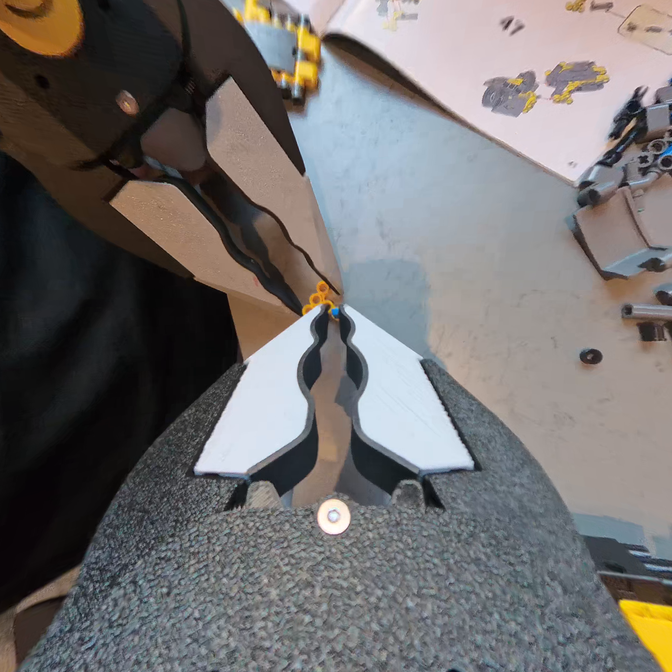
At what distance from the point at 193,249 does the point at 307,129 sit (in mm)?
119

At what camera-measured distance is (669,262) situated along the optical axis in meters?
0.12

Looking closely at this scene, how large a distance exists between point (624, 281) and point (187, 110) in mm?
208

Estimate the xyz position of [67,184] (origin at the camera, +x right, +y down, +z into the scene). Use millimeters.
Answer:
(-103, -58, 108)

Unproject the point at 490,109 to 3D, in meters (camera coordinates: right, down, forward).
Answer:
(0.085, -0.124, 0.155)

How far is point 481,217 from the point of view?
0.506 feet

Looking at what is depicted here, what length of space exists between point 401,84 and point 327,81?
4.8cm

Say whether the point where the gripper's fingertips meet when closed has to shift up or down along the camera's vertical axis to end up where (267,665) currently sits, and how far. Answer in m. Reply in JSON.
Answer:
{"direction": "down", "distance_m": 0.057}

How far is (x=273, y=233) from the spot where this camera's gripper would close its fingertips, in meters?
0.07

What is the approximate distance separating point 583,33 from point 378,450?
233 millimetres

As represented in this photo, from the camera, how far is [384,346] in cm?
10.4

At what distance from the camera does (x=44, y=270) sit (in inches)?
7.17

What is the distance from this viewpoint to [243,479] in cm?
6.2

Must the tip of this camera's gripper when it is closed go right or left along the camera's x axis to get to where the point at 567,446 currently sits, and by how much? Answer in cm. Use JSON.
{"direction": "right", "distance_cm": 11.3}

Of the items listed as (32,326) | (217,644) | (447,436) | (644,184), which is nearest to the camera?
(217,644)

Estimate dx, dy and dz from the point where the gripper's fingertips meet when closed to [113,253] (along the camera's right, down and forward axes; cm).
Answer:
(-16.6, -4.8, 5.8)

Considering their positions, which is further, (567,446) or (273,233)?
(273,233)

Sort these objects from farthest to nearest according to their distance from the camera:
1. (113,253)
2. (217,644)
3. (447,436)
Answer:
(113,253)
(447,436)
(217,644)

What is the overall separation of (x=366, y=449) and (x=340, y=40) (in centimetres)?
24.5

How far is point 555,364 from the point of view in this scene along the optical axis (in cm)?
14.1

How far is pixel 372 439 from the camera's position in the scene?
0.07 metres

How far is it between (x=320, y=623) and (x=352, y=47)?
10.39 inches

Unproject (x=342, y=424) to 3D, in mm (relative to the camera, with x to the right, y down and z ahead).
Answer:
(4, 52, 164)

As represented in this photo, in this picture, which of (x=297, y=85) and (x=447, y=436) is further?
(x=297, y=85)

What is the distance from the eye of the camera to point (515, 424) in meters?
0.14

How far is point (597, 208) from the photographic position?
135 mm

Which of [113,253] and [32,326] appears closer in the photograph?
[32,326]
